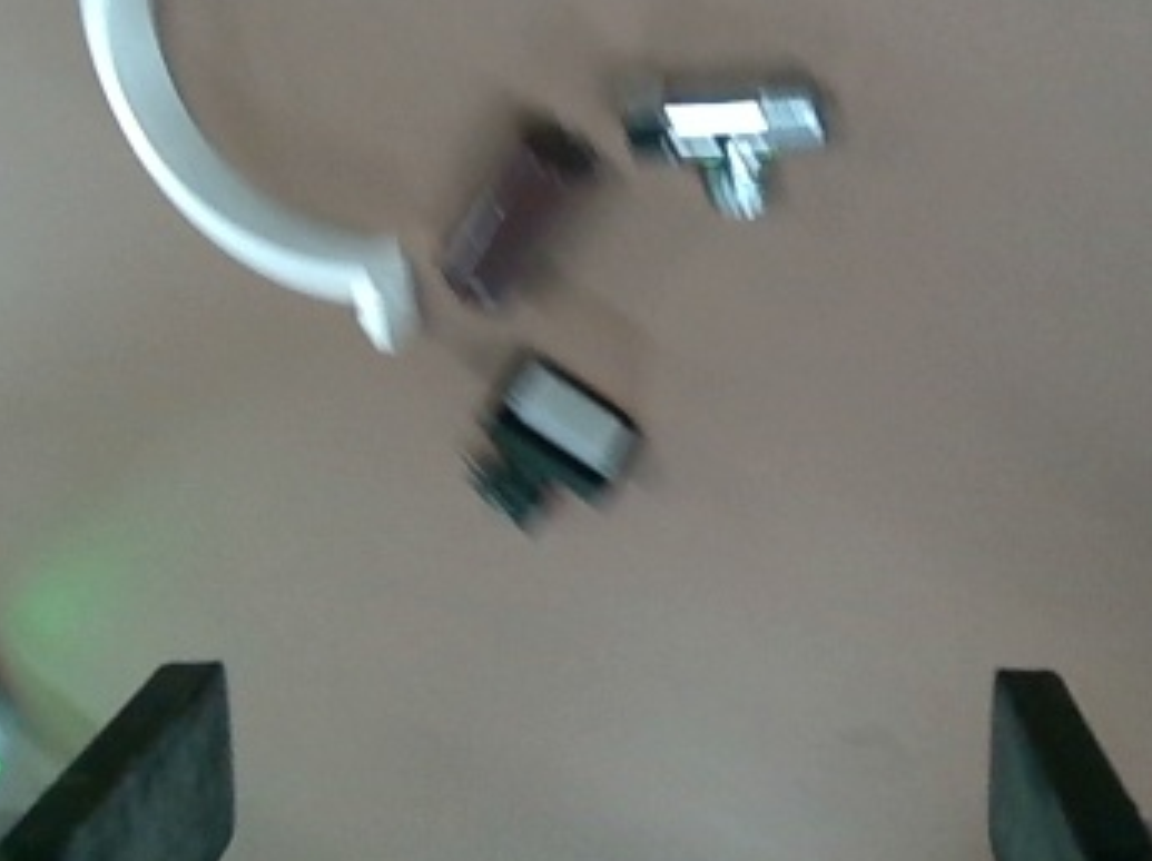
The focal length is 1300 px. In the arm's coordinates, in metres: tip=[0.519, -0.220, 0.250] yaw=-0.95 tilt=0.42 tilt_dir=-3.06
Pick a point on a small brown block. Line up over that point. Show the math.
Small brown block: at (512, 215)
Going straight down, the gripper lands at: (839, 100)
Offset right in the image ≈ -0.099 m
Offset up in the image ≈ -0.036 m
Image right, in the arm's axes = (cos(yaw), sin(yaw)) = (cos(-0.95), sin(-0.95)) = (0.582, -0.813)
Image up, in the arm's axes = (-sin(yaw), cos(yaw)) = (0.813, 0.582)
Move = offset right * image right + offset up * image up = -0.099 * (0.582, -0.813) + (-0.036) * (0.813, 0.582) = (-0.087, 0.060) m
Goal = tip + move = (0.519, -0.220) + (-0.087, 0.060) = (0.432, -0.160) m
Length of the move = sqrt((-0.087)^2 + 0.060^2) = 0.106 m
Lined up to begin with (within 0.02 m)? 0.106 >= 0.02, so no
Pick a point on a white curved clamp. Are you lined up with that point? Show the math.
White curved clamp: at (128, 28)
Going straight down, the gripper lands at: (839, 100)
Offset right in the image ≈ -0.231 m
Offset up in the image ≈ 0.015 m
Image right, in the arm's axes = (cos(yaw), sin(yaw)) = (cos(-0.95), sin(-0.95)) = (0.582, -0.813)
Image up, in the arm's axes = (-sin(yaw), cos(yaw)) = (0.813, 0.582)
Move = offset right * image right + offset up * image up = -0.231 * (0.582, -0.813) + 0.015 * (0.813, 0.582) = (-0.122, 0.197) m
Goal = tip + move = (0.519, -0.220) + (-0.122, 0.197) = (0.397, -0.023) m
Length of the move = sqrt((-0.122)^2 + 0.197^2) = 0.232 m
Lined up (within 0.02 m)? 0.232 >= 0.02, so no
